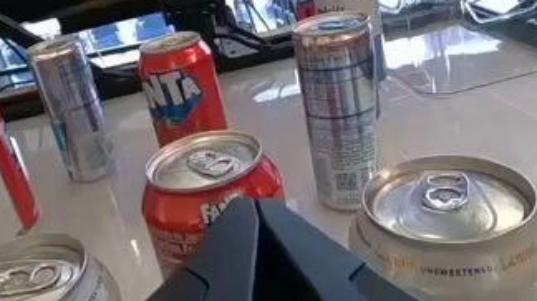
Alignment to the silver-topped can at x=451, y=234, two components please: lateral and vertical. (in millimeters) right by 63 millimeters, down by 32 millimeters
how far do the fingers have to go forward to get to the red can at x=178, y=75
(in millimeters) about 335 millimeters
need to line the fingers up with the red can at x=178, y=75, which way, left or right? left
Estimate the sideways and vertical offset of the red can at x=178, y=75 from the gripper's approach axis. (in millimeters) left by 37 millimeters, down by 61 millimeters
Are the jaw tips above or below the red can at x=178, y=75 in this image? below
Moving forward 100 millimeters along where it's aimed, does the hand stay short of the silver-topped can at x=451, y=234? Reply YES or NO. NO
